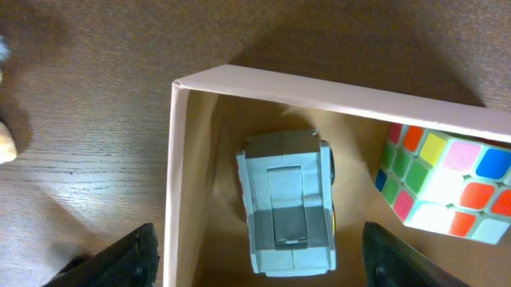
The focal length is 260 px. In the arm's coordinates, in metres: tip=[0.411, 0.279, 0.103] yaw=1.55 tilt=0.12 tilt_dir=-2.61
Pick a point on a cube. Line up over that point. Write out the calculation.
Cube: at (480, 190)
Spot straight below the gripper: (258, 179)
Offset right in the picture ≈ 0.119 m
Offset up in the picture ≈ -0.005 m
Picture right, in the arm's axes = (cos(yaw), sin(yaw)) = (cos(1.55), sin(1.55)) = (0.021, 1.000)
Picture up, in the arm's axes = (-sin(yaw), cos(yaw)) = (-1.000, 0.021)
Move = offset right × picture right + offset up × picture up = 0.119 × (0.021, 1.000) + (-0.005) × (-1.000, 0.021) = (0.007, 0.119) m
New position = tip + move = (0.411, 0.279) + (0.007, 0.119) = (0.418, 0.398) m
Distance to move = √(0.007² + 0.119²) = 0.119 m
Already lined up (within 0.02 m)? 0.119 ≥ 0.02, so no
